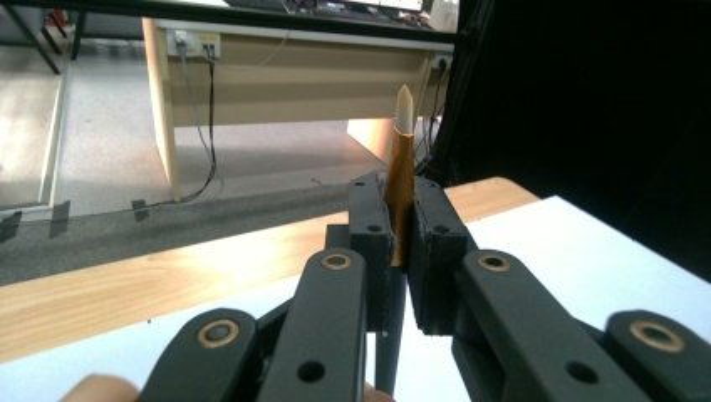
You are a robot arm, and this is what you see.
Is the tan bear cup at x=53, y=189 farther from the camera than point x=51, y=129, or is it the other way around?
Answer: Not in view
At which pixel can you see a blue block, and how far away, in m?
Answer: Not in this picture
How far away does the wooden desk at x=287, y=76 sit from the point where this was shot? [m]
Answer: 1.47 meters
